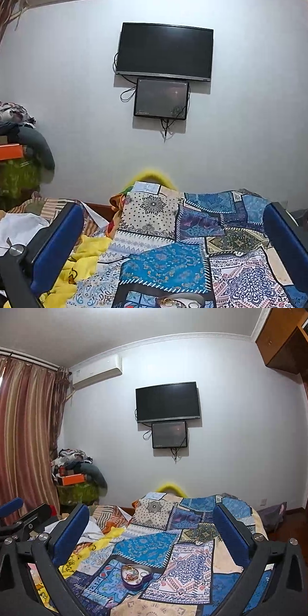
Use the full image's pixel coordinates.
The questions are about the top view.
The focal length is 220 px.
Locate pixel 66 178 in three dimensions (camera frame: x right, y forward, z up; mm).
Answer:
(-782, 1801, -225)

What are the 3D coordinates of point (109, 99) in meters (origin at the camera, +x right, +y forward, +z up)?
(-0.364, 1.679, 0.431)

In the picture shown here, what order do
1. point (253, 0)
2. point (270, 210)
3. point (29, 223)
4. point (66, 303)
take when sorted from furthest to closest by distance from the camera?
point (253, 0) → point (29, 223) → point (66, 303) → point (270, 210)

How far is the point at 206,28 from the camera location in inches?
58.36

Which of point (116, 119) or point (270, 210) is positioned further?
point (116, 119)

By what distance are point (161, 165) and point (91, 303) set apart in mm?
1394

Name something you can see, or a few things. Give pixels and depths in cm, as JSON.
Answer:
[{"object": "patchwork bedspread", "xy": [166, 268], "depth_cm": 51.1}]

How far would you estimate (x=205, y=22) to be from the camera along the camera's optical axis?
1530mm

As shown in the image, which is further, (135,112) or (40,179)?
(40,179)

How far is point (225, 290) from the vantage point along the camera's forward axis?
412 mm

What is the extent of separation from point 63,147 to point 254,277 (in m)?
1.720

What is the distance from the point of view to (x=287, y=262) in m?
0.079

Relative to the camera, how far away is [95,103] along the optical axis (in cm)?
168.8

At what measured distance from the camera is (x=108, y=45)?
160.3cm

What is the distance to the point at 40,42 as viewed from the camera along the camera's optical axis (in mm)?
1621

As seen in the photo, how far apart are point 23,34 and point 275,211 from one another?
2370 mm

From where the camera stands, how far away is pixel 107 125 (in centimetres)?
171.2

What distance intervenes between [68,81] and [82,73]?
0.460 feet
